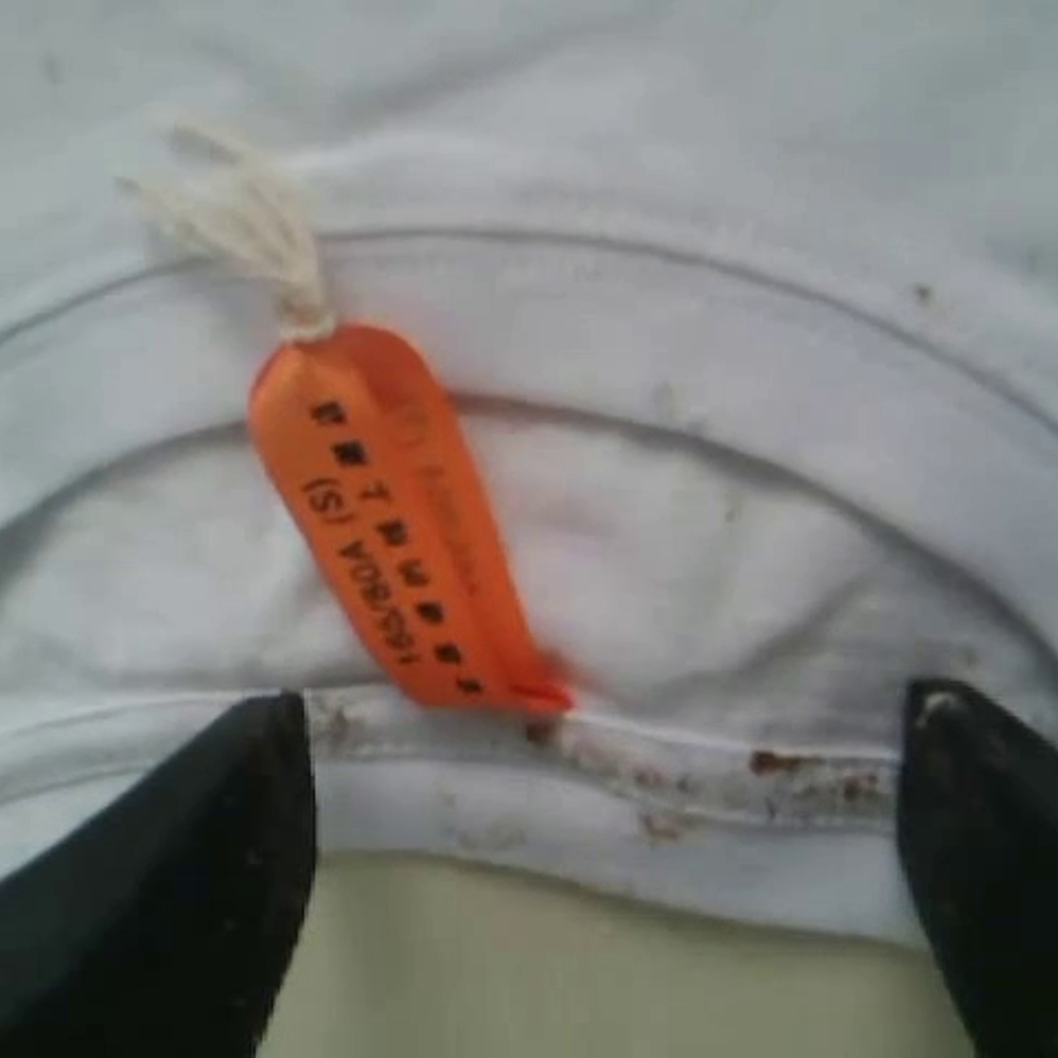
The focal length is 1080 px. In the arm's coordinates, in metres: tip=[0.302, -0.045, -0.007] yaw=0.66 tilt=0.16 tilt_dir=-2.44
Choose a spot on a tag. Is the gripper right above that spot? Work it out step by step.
Tag: at (355, 428)
Where the gripper would land: (619, 723)
Gap right in the picture ≈ -0.026 m
Gap up in the picture ≈ 0.038 m
Picture right, in the arm's axes = (cos(yaw), sin(yaw)) = (cos(0.66), sin(0.66)) = (0.790, 0.613)
Picture up, in the arm's axes = (-sin(yaw), cos(yaw)) = (-0.613, 0.790)
Move = gap right × picture right + gap up × picture up = -0.026 × (0.790, 0.613) + 0.038 × (-0.613, 0.790) = (-0.044, 0.014) m
New position = tip + move = (0.302, -0.045) + (-0.044, 0.014) = (0.258, -0.031) m
Distance to move = √((-0.044)² + 0.014²) = 0.046 m
Lined up (within 0.02 m)? 0.046 ≥ 0.02, so no
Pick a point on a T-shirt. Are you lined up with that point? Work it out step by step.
T-shirt: at (858, 329)
Where the gripper would land: (619, 723)
Gap right in the picture ≈ 0.024 m
Gap up in the picture ≈ 0.047 m
Picture right, in the arm's axes = (cos(yaw), sin(yaw)) = (cos(0.66), sin(0.66)) = (0.790, 0.613)
Picture up, in the arm's axes = (-sin(yaw), cos(yaw)) = (-0.613, 0.790)
Move = gap right × picture right + gap up × picture up = 0.024 × (0.790, 0.613) + 0.047 × (-0.613, 0.790) = (-0.010, 0.052) m
New position = tip + move = (0.302, -0.045) + (-0.010, 0.052) = (0.292, 0.007) m
Distance to move = √((-0.010)² + 0.052²) = 0.053 m
Lined up (within 0.02 m)? 0.053 ≥ 0.02, so no
